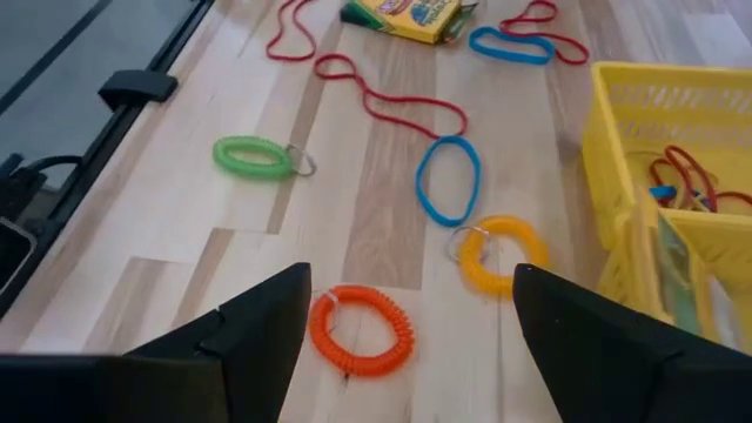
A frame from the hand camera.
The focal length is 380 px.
* **depth at the yellow baskets at (670, 118):** 9.6 inches
* **the yellow baskets at (670, 118) sideways correction:** Right: 7.0 inches
